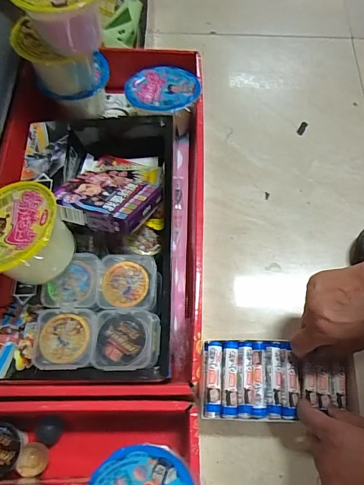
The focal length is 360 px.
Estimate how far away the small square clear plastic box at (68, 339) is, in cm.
34.3
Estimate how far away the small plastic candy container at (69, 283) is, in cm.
36.2
